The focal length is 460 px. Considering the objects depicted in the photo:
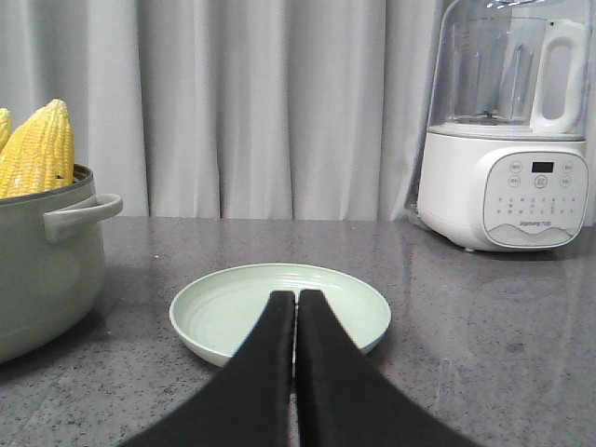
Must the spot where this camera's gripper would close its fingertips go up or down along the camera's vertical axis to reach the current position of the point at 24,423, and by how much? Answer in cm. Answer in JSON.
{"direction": "down", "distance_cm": 11.2}

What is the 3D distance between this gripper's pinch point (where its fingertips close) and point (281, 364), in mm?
39

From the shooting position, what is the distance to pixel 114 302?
487 mm

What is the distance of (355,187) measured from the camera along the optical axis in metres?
0.825

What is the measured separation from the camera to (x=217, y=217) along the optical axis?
829 mm

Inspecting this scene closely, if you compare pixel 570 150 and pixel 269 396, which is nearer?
pixel 269 396

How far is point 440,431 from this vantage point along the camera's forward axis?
6.2cm

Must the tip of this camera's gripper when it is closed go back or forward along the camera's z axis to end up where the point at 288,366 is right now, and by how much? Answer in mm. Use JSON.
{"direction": "back", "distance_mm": 38}

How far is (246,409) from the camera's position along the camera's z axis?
0.067 meters

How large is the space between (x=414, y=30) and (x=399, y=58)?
0.159 ft

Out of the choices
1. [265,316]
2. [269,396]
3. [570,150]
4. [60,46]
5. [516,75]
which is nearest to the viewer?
[269,396]

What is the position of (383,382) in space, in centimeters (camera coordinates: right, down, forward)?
(1.4, 2.9, 7.7)

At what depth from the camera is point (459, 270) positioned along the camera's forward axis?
610mm

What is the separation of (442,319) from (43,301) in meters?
0.363

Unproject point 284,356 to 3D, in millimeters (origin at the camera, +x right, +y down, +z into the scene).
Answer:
(-3, 27, 85)

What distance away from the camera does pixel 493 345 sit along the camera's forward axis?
1.400 feet

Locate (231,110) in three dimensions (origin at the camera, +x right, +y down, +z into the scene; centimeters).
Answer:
(-11.7, -17.0, 79.2)

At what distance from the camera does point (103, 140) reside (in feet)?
2.556

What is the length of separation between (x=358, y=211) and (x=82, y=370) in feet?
1.843

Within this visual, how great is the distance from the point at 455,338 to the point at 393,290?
11.4 cm

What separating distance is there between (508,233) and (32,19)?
0.778 metres

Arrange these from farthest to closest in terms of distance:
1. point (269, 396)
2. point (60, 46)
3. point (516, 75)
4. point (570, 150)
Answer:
point (60, 46) → point (516, 75) → point (570, 150) → point (269, 396)

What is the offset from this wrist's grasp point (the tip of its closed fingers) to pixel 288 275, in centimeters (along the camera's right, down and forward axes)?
(-1.3, 4.4, 39.8)

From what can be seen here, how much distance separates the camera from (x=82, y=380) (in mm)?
356

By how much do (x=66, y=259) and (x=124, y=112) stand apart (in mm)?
450

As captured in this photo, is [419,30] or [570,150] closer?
[570,150]

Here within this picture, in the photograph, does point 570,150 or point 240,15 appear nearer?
point 570,150
